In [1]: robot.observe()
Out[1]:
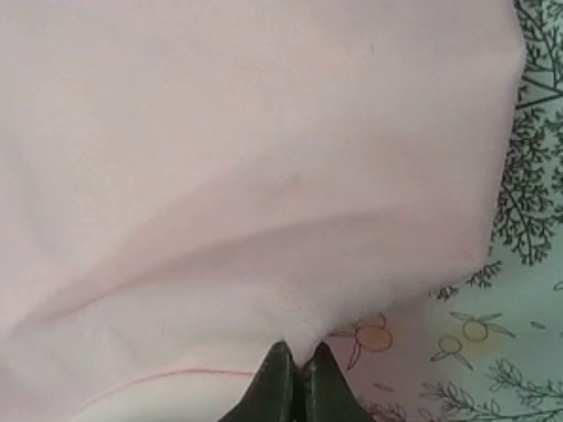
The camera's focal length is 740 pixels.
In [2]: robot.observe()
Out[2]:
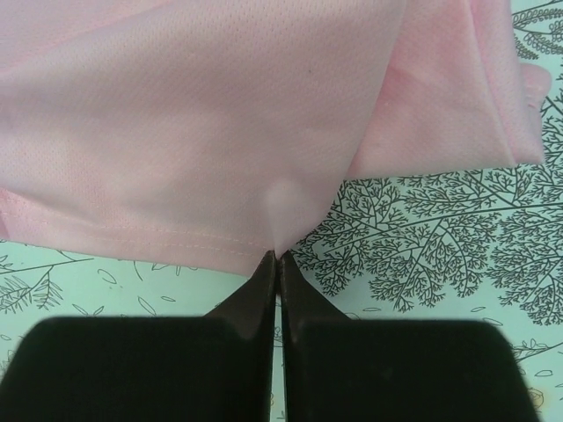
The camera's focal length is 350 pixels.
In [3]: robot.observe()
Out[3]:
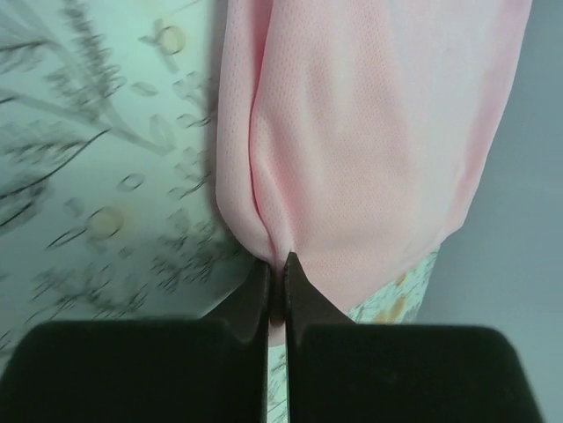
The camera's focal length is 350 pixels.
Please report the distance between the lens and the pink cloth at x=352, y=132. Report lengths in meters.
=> 0.16 m.
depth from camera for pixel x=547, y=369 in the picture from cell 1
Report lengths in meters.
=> 0.19 m.
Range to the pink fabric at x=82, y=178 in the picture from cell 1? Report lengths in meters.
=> 0.23 m.
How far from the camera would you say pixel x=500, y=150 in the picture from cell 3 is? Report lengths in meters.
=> 0.35 m.
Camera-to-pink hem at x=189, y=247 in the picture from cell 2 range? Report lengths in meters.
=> 0.15 m.
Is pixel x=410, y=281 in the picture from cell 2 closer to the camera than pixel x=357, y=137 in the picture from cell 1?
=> Yes.
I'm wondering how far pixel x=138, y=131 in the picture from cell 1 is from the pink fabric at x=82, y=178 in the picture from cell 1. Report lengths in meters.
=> 0.03 m.
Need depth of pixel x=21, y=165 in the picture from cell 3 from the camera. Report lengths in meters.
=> 0.08 m.
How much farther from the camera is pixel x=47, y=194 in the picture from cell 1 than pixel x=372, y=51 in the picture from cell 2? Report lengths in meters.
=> 0.13 m.
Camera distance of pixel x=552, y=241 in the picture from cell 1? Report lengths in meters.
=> 0.18 m.
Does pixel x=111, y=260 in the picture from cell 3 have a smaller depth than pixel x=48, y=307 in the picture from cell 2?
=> Yes.
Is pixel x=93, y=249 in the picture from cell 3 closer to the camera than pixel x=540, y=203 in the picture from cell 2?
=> Yes.
